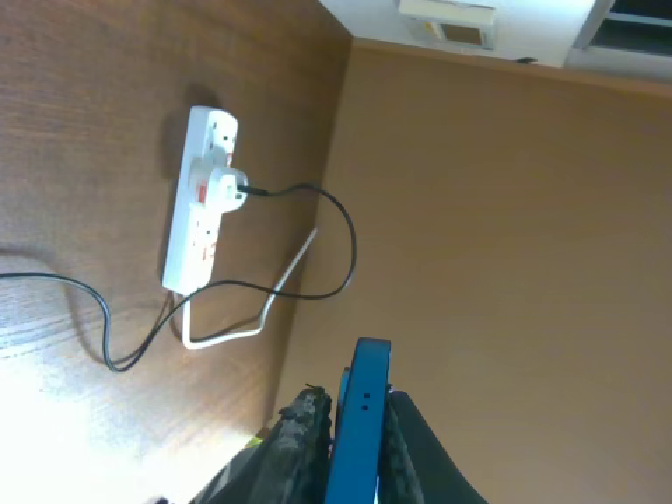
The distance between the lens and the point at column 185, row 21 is 445 mm.
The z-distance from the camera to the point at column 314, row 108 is 761 mm.
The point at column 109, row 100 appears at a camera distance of 393 mm.
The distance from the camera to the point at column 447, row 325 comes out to 806 mm.
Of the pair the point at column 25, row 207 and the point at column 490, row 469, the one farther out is the point at column 490, row 469.
